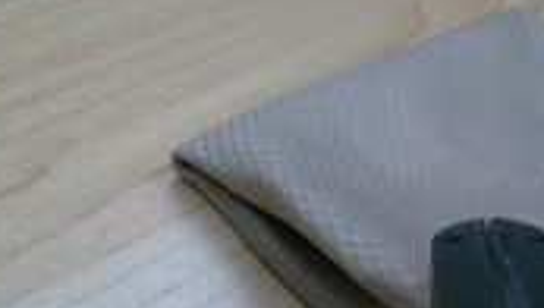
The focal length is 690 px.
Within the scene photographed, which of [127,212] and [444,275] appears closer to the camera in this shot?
[444,275]

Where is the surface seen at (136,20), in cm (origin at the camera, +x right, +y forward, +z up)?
(-3.6, 21.1, 3.7)

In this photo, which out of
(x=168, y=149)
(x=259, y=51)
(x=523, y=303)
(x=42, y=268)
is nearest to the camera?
(x=523, y=303)

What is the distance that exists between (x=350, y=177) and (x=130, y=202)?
2.02 inches

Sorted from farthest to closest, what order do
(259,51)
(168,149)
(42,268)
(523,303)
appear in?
(259,51), (168,149), (42,268), (523,303)

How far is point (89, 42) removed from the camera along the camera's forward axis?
0.20 m

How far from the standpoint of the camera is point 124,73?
19.6 centimetres

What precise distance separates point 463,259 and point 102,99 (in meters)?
0.12

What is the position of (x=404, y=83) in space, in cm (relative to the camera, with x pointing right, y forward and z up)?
(3.8, 19.6, 2.0)

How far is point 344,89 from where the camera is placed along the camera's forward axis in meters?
0.19

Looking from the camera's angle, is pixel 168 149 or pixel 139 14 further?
pixel 139 14

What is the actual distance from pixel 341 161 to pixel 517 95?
6.6 cm

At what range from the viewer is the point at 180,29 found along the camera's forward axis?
0.692ft

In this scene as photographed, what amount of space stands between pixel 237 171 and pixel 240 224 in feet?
0.04

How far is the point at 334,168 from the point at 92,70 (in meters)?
0.07

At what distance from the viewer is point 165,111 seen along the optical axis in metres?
0.19

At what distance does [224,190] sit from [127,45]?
0.06 metres

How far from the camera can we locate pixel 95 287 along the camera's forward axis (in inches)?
5.97

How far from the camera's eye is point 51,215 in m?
0.16

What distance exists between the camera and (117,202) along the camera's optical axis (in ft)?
0.55

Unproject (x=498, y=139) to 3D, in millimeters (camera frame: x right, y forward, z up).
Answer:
(63, 186, 5)

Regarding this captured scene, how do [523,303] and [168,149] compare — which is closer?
[523,303]

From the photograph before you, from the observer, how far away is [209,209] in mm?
169
